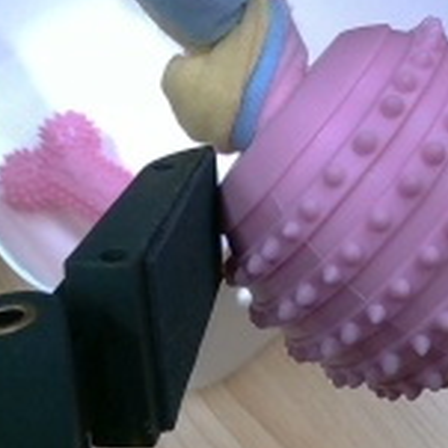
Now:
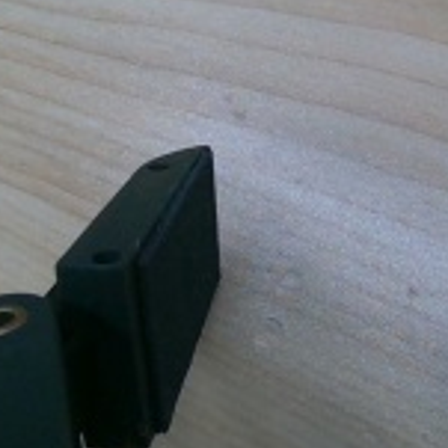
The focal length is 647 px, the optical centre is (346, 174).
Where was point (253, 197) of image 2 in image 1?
out of view
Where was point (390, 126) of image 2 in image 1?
out of view
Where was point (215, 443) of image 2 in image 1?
out of view
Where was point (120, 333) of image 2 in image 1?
on the gripper
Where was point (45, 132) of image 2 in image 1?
out of view
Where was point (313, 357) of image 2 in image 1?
out of view
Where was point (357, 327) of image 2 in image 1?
out of view
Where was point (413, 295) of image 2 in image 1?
out of view
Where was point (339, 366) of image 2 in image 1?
out of view
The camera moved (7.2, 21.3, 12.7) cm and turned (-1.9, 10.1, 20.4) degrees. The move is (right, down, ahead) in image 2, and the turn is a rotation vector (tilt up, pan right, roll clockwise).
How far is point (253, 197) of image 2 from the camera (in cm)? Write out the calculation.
In image 1: out of view, so can't triangulate
Depth by eye: about 11.3 cm
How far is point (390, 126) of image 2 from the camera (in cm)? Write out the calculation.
In image 1: out of view, so can't triangulate
Depth by eye: about 12.0 cm
